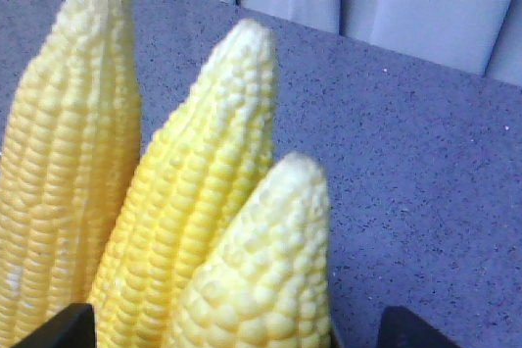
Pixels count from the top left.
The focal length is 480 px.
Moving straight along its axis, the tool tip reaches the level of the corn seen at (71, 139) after 4.5 cm.
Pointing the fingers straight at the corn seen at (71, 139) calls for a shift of 5.0 cm left and 4.1 cm up.
